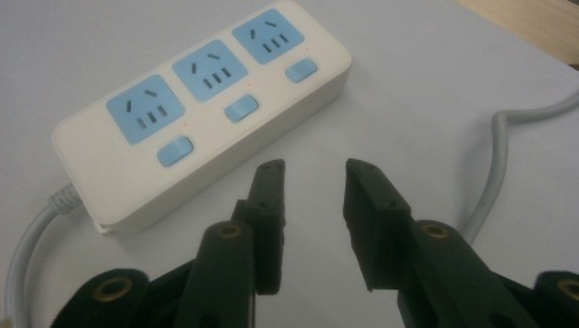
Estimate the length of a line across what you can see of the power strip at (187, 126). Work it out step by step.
Physical size ≈ 16.5 cm
Edges: (77, 189), (337, 41)
Size in pixels = sqrt((337 - 77)^2 + (189 - 41)^2) = 299 px
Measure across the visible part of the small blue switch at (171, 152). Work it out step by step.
Physical size ≈ 1.9 cm
Edges: (160, 161), (190, 140)
Size in pixels = sqrt((190 - 160)^2 + (161 - 140)^2) = 37 px
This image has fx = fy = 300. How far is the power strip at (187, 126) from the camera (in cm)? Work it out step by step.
Distance = focal length * physical size / size in pixels = 300 * 16.5 / 299 = 16.6 cm
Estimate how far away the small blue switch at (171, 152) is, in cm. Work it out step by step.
Distance = focal length * physical size / size in pixels = 300 * 1.9 / 37 = 15.4 cm
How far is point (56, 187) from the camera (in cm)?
17.8
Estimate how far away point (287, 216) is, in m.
0.17
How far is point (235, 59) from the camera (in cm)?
17.6
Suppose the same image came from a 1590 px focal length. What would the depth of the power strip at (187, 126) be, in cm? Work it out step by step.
Distance = focal length * physical size / size in pixels = 1590 * 16.5 / 299 = 87.7 cm
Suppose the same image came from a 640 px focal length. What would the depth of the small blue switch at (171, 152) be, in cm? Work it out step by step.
Distance = focal length * physical size / size in pixels = 640 * 1.9 / 37 = 32.9 cm
